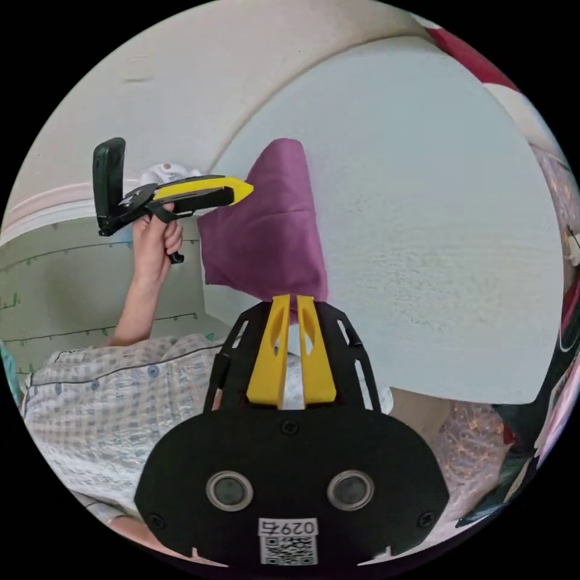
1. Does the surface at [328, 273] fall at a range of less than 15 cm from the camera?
No
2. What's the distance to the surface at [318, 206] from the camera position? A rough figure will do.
22 cm
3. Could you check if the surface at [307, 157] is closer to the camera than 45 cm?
Yes
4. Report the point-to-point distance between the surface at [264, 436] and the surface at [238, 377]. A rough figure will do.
3 cm
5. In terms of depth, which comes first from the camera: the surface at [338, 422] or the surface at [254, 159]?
The surface at [338, 422]
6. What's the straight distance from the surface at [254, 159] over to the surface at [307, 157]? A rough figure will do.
17 cm
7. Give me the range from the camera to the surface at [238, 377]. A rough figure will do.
7 cm
